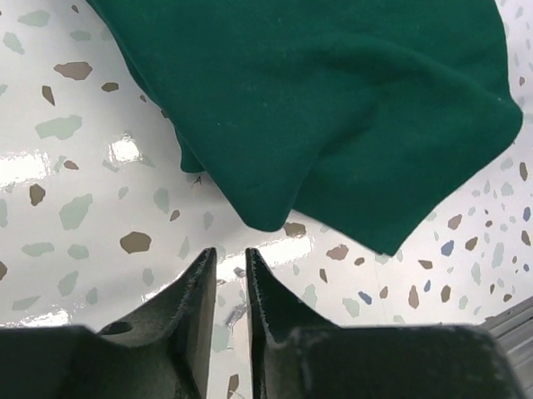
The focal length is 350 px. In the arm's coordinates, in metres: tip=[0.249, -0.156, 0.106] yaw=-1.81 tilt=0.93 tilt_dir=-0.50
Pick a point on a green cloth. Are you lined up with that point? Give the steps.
Green cloth: at (342, 99)
Going straight down, the gripper lands at: (189, 236)
Error right in the image ≈ 0.079 m
Error up in the image ≈ 0.085 m
Image right, in the arm's axes = (cos(yaw), sin(yaw)) = (cos(-1.81), sin(-1.81)) = (-0.237, -0.972)
Image up, in the arm's axes = (-sin(yaw), cos(yaw)) = (0.972, -0.237)
Move = error right × image right + error up × image up = 0.079 × (-0.237, -0.972) + 0.085 × (0.972, -0.237) = (0.064, -0.097) m
New position = tip + move = (0.249, -0.156) + (0.064, -0.097) = (0.313, -0.253) m
Length of the move = √(0.064² + (-0.097)²) = 0.116 m
Lined up (within 0.02 m)? 0.116 ≥ 0.02, so no
